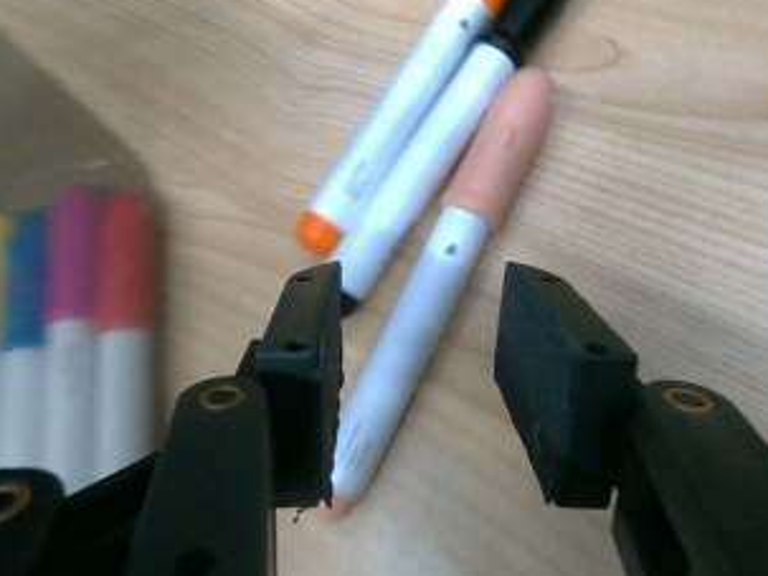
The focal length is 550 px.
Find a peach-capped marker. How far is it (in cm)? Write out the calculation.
Position in the image: (498, 135)
Edge pixels: (410, 279), (455, 301)
Apparent span = sqrt((455 - 410)^2 + (301 - 279)^2) = 50 px
Actual span ≈ 1.4 cm
Depth = focal length * actual span / apparent span = 550 * 1.4 / 50 = 15.4 cm
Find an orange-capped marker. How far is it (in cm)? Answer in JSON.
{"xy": [396, 112], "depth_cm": 16.2}
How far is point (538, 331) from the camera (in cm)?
8.6
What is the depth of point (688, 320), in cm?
14.2
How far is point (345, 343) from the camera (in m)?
0.165
